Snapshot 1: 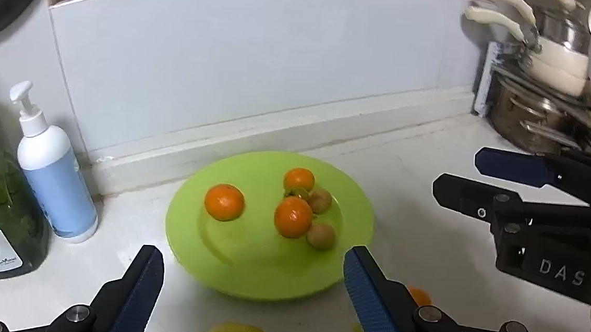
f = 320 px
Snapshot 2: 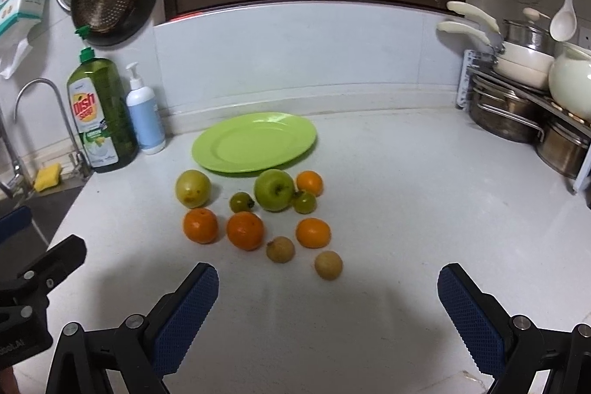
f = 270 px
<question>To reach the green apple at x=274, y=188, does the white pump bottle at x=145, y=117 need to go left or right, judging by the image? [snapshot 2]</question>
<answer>right</answer>
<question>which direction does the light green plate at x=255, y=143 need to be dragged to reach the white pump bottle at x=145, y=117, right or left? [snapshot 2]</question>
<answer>left</answer>
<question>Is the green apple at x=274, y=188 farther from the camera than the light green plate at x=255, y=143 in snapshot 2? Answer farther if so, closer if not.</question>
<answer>closer</answer>
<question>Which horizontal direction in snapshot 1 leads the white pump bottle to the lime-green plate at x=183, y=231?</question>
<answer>right</answer>
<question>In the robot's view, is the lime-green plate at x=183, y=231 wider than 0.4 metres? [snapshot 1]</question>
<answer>No</answer>
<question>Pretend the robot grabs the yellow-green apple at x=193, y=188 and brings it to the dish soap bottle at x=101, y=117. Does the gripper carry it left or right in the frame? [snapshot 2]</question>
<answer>left</answer>
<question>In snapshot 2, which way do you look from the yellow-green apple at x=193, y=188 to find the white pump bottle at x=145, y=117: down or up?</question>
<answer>up</answer>
